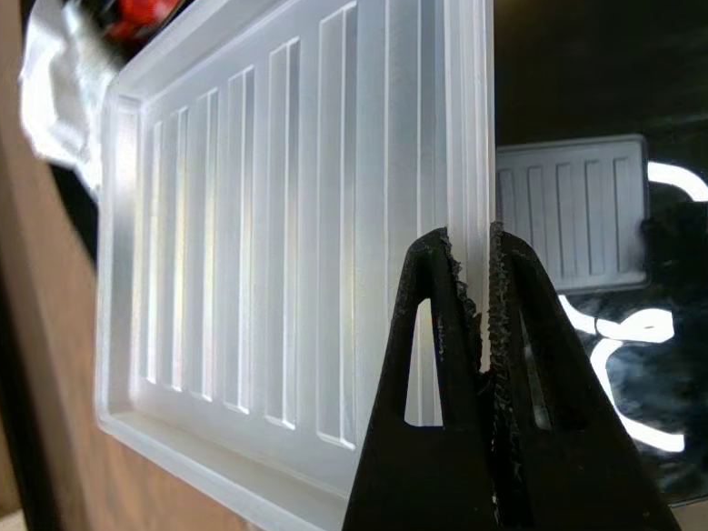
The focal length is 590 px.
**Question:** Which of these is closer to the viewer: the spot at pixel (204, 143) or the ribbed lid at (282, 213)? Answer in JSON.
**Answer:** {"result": "ribbed lid at (282, 213)"}

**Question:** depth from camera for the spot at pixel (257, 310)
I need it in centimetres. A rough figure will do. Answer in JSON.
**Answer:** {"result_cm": 22}

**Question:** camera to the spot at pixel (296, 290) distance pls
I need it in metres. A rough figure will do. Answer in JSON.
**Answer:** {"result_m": 0.20}

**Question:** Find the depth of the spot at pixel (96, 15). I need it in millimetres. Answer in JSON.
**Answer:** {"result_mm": 494}

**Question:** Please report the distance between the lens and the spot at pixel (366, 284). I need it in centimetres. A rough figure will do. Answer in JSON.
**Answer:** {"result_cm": 17}

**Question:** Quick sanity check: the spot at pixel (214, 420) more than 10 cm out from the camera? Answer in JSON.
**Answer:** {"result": true}

